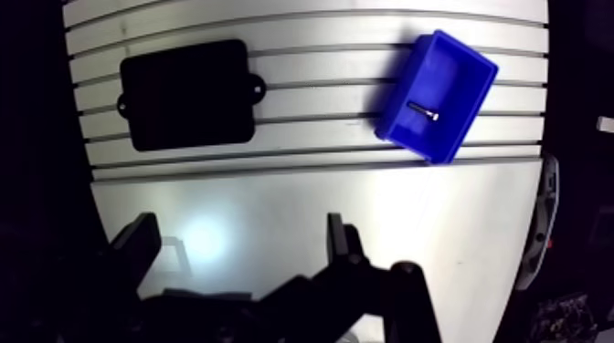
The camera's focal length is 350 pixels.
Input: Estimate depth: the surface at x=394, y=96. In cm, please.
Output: 46.8 cm
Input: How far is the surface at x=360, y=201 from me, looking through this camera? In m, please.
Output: 0.538 m
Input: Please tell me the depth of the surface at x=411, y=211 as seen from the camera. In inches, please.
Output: 21.4 in
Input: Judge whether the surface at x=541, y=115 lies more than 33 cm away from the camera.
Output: Yes
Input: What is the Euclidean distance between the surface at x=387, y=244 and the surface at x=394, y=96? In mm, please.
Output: 246 mm
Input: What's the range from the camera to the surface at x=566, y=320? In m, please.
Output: 1.771 m
